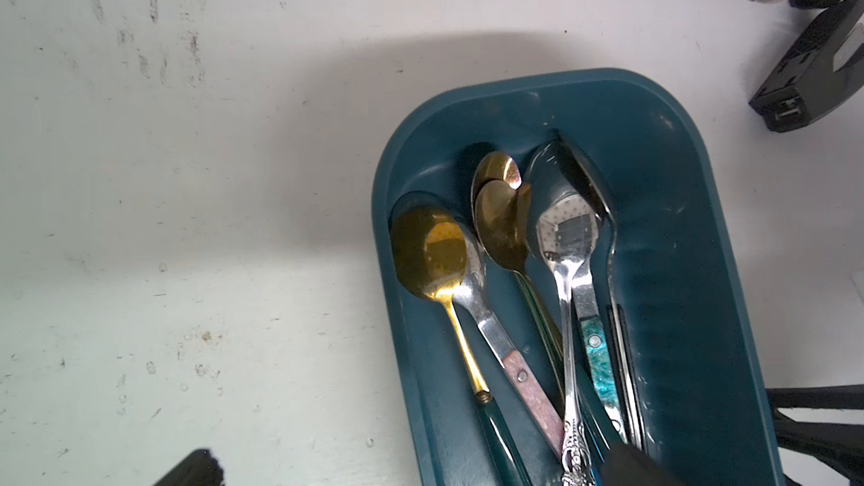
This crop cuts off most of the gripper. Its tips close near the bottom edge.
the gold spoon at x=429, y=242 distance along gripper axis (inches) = 5.0
